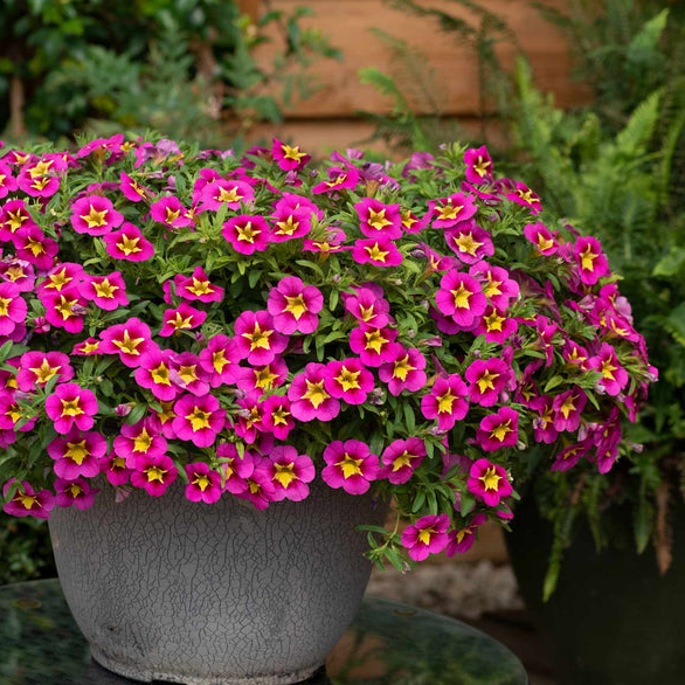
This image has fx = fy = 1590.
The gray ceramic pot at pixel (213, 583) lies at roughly 121 centimetres from the camera.
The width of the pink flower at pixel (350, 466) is 4 centimetres.
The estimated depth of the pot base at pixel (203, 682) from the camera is 126 centimetres.
